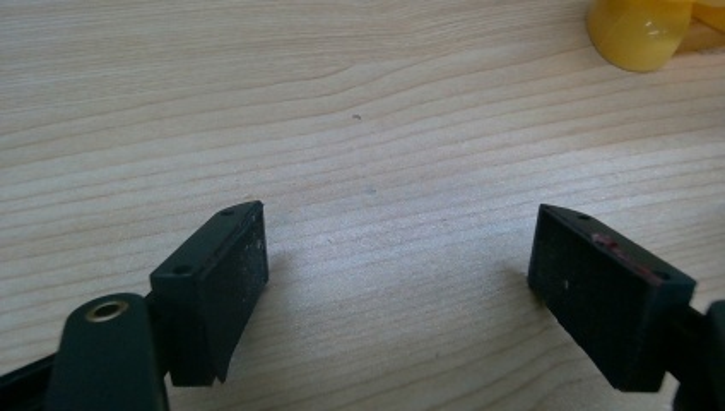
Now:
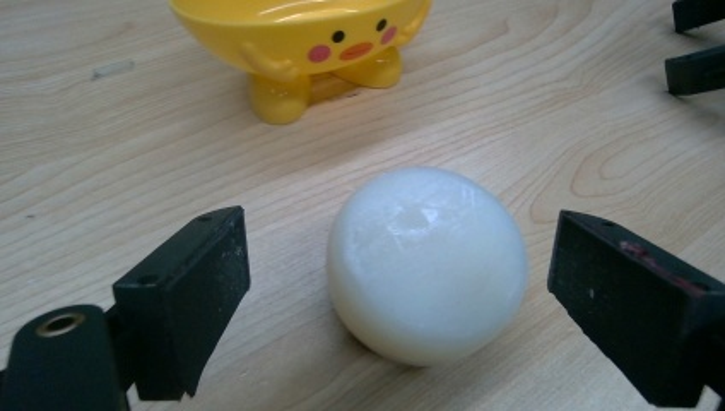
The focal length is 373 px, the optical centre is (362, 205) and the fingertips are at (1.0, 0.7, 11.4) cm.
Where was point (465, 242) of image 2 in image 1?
out of view
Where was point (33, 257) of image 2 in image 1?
[364, 163]
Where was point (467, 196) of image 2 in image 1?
out of view
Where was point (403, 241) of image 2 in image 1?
out of view
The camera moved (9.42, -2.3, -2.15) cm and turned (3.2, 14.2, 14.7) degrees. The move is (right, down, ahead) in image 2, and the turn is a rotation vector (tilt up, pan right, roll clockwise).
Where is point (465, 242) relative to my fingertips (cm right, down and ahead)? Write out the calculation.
Match in image 1: out of view, so can't triangulate
Depth ≈ 11.4 cm
Right of the camera = (x − centre x) × depth ÷ focal length = (465 − 362) × 11.4 ÷ 373 = 3.1 cm
Down from the camera = (y − centre y) × depth ÷ focal length = (242 − 205) × 11.4 ÷ 373 = 1.1 cm
Offset = (right, down, depth) − fingertips = (3.1, 1.1, 11.4) − (1.0, 0.7, 11.4) = (2.1, 0.4, 0.0) cm
Would the fingertips close on that exact spot? maybe
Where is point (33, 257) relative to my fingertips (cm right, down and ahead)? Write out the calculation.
Match in image 1: (364, 163)
Lens distortion: small
Corrected for the turn = (364, 163) rotated by (-3.2, -14.2, -14.7) degrees = (262, 196)
Parallax in x = 262 − 33 = 229 px
Pixels from centre = 262 − 362 = -100 px
Depth = (focal length × move right − pixels from centre × move ahead) ÷ parallax = (373 × 9.42 − (-100) × (-2.15)) ÷ 229 = (3513.66 − 215) ÷ 229 = 3298.66 ÷ 229 = 14.4 cm
Right of the camera ≈ -12.9 cm
Down from the camera ≈ 2.0 cm
Offset = (right, down, depth) − fingertips = (-12.9, 2.0, 14.4) − (1.0, 0.7, 11.4) = (-13.9, 1.3, 3.0) cm
Would the fingertips close on that exact spot? no
